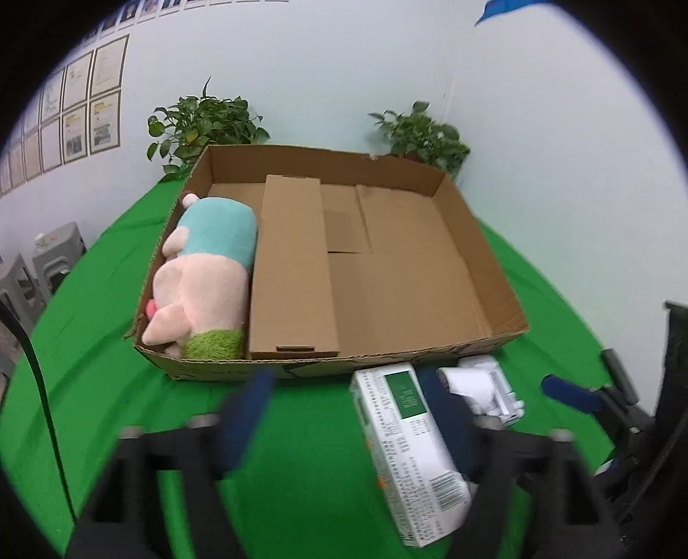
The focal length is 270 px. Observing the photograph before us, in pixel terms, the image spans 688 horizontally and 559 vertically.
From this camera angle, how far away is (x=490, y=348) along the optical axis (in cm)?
30.1

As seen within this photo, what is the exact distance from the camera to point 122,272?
0.319 metres

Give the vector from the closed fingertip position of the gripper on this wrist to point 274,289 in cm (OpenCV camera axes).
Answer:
(-6.0, -4.0, 9.1)

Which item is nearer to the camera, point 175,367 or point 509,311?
point 175,367

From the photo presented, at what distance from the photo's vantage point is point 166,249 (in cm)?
19.8

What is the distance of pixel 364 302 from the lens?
12.68 inches

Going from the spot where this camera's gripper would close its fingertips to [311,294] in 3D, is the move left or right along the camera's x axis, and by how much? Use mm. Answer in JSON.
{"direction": "left", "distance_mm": 29}

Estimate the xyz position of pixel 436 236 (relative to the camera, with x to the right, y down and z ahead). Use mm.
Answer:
(154, -100, 418)

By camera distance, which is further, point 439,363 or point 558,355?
point 558,355

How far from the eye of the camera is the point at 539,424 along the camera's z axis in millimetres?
246

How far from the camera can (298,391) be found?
0.241m

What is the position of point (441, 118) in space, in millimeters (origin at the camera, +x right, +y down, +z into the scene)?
(480, -875, 1025)

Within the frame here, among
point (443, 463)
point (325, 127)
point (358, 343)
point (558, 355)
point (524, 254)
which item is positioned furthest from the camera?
point (325, 127)

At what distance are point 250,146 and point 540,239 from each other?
2.602ft

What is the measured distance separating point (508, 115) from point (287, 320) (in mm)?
1013

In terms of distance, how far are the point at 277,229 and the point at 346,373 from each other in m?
0.162

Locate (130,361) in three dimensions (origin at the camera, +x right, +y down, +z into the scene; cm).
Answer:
(-24.4, 7.5, 21.8)

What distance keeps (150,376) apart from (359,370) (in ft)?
0.730

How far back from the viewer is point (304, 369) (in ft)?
0.737

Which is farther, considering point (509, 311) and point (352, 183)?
point (352, 183)

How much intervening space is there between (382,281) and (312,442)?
0.217 m

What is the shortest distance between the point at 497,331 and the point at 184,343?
37.6cm

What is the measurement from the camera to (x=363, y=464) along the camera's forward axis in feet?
0.651

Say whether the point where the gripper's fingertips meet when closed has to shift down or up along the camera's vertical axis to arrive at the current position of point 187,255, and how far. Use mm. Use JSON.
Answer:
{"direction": "up", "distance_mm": 68}

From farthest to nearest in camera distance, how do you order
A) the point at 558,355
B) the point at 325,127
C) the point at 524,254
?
the point at 325,127, the point at 524,254, the point at 558,355

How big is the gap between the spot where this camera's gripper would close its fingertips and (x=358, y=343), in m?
0.161

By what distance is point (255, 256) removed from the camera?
0.765 ft
